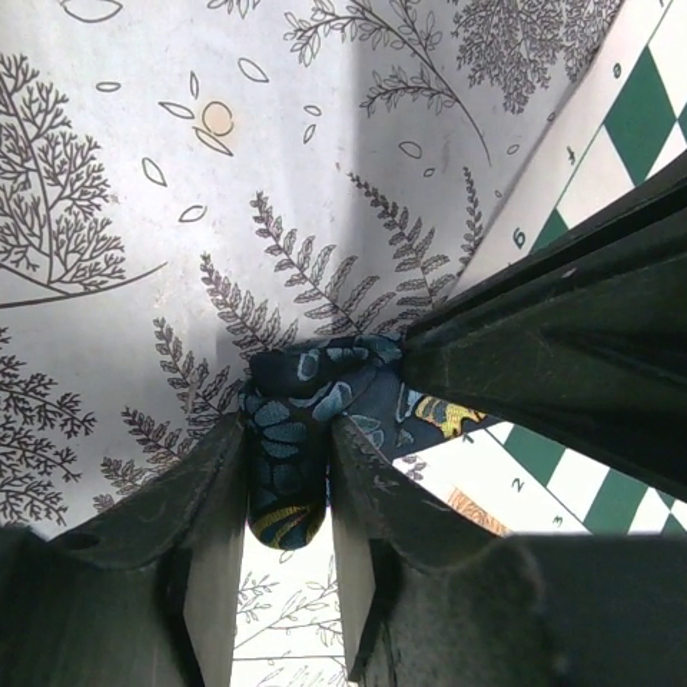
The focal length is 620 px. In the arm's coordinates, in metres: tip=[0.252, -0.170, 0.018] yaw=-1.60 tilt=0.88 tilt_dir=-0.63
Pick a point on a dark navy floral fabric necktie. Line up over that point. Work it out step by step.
Dark navy floral fabric necktie: pixel (321, 379)
Spot straight below the gripper: (287, 427)
Offset right in the image ~ 0.002 m
Offset up in the image ~ 0.014 m
Image right, in the arm's axes = (cos(yaw), sin(yaw)) = (cos(-1.60), sin(-1.60)) = (-0.029, -1.000)
Image up, in the arm's axes = (-sin(yaw), cos(yaw)) = (1.000, -0.029)
Move = offset right * image right + offset up * image up = 0.002 * (-0.029, -1.000) + 0.014 * (1.000, -0.029) = (0.014, -0.002) m
New position = tip + move = (0.252, -0.170) + (0.014, -0.002) = (0.266, -0.172) m
Distance to move = sqrt(0.014**2 + (-0.002)**2) = 0.014 m
Lined up before moving (within 0.02 m)? 0.014 < 0.02, so yes
